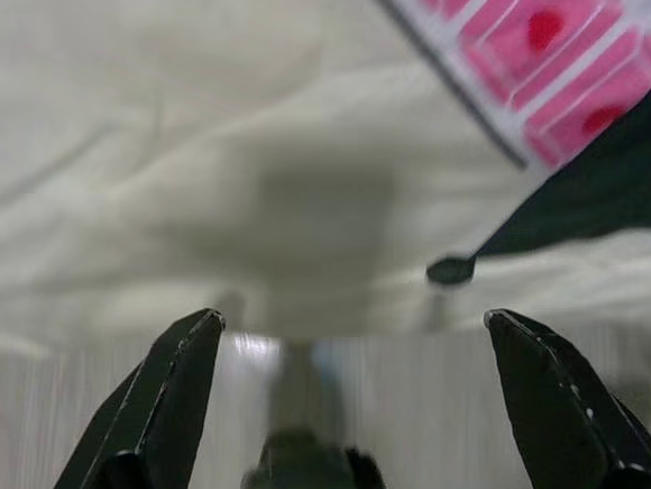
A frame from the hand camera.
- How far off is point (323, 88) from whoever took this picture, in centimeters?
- About 13.9 centimeters
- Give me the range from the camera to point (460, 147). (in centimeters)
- About 15.2 centimeters
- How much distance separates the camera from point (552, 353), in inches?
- About 3.4 inches
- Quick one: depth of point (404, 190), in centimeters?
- About 16.3 centimeters
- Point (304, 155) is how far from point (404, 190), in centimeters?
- About 3.9 centimeters
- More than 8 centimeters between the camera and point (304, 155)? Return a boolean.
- True
